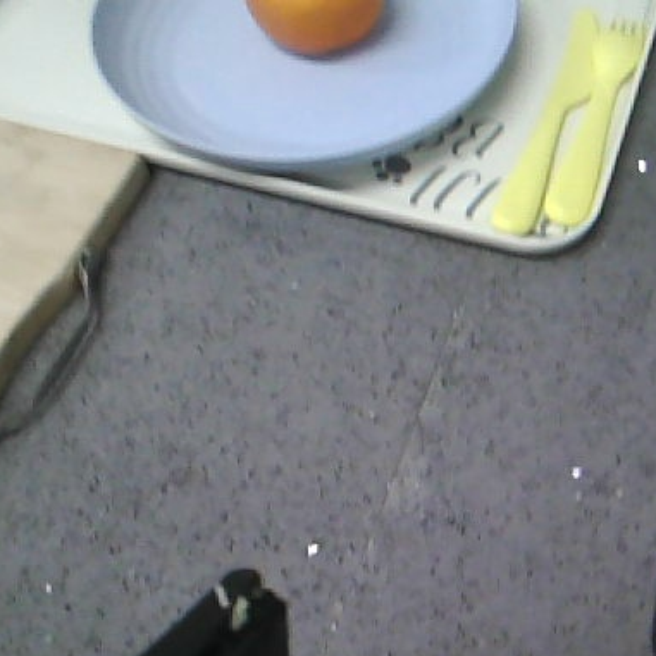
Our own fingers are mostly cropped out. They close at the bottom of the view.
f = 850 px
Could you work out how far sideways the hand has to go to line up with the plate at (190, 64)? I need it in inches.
5.8 inches left, more or less.
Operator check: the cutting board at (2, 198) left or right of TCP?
Left, no doubt.
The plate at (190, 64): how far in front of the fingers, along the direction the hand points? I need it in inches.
Close to 16.0 inches.
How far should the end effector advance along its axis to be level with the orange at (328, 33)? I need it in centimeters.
Something like 37.6 centimeters.
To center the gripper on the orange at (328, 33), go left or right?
Left!
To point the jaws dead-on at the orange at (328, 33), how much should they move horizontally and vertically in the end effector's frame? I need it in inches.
Move 2.6 inches left and 3.5 inches up.
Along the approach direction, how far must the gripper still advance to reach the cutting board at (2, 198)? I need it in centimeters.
Still 31.6 centimeters.
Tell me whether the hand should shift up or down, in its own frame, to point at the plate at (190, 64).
Shift up.
